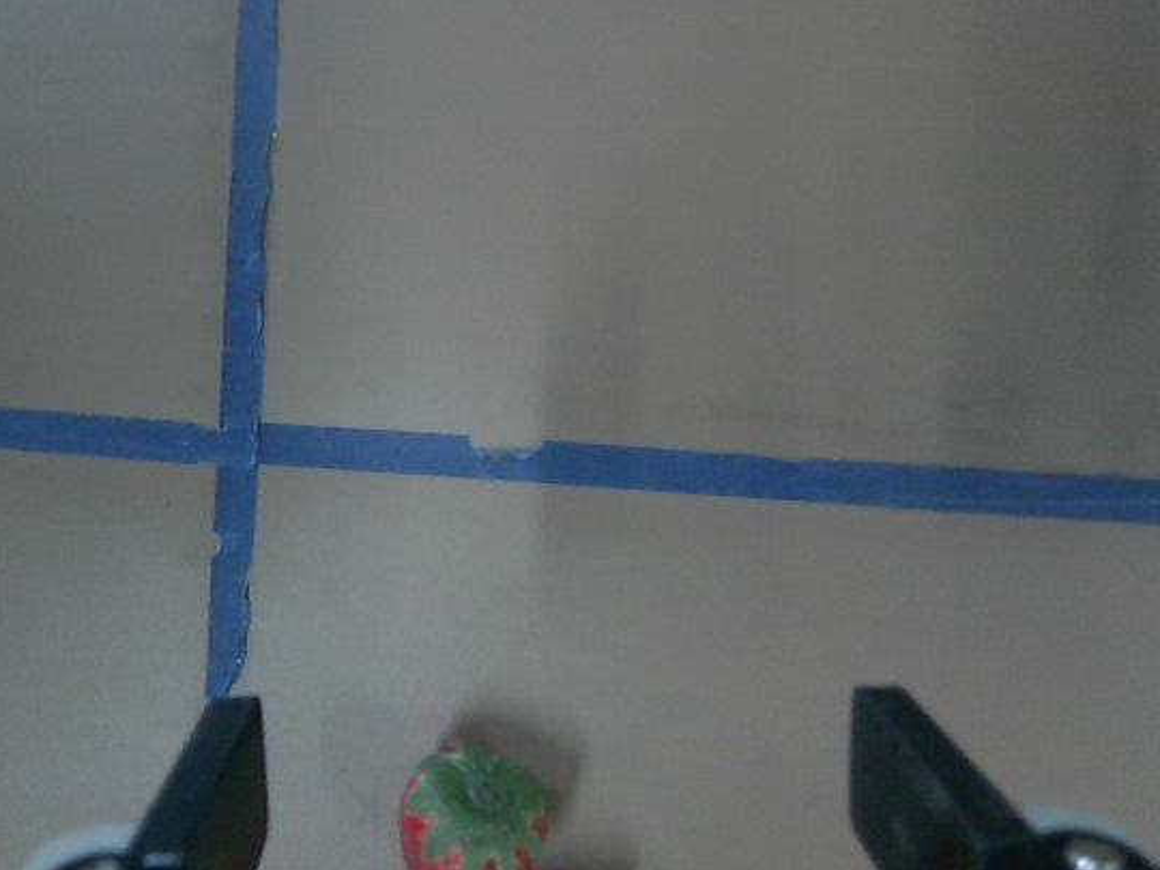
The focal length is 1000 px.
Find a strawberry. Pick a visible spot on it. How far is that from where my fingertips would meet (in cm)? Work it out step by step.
Where the fingertips would meet: pixel (551, 719), depth ~ 16.0 cm
Strawberry: pixel (475, 817), depth ~ 20.4 cm
Forward = object depth - fingertip depth = 20.4 - 16.0 = 4.4 cm
Right of the fingertips ~ -1.2 cm
Down from the fingertips ~ 3.6 cm
Distance = sqrt(forward**2 + right**2 + down**2) = sqrt(4.4**2 + (-1.2)**2 + 3.6**2) = 5.8 cm
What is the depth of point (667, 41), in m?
0.220
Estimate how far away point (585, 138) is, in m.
0.222
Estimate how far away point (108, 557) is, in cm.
23.4
